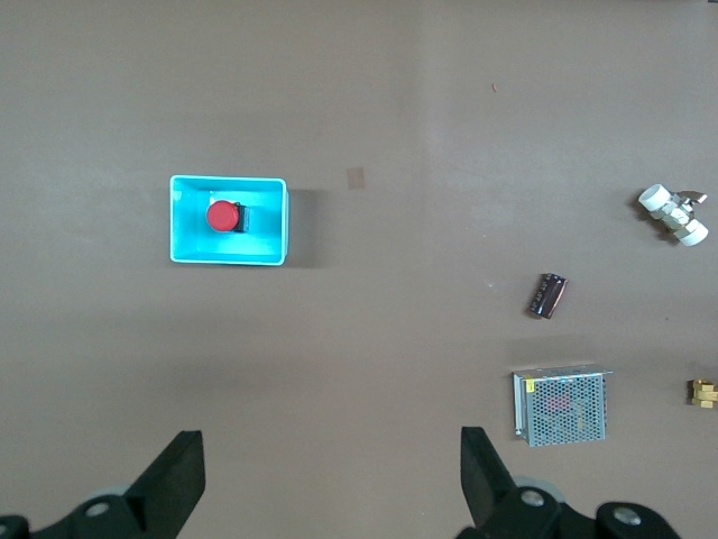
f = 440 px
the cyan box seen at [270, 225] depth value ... 61.0 centimeters
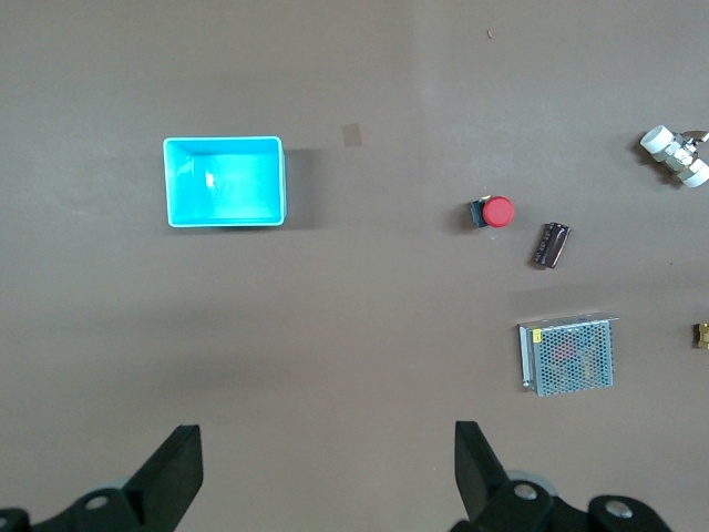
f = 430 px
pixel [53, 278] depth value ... 60.1 centimeters
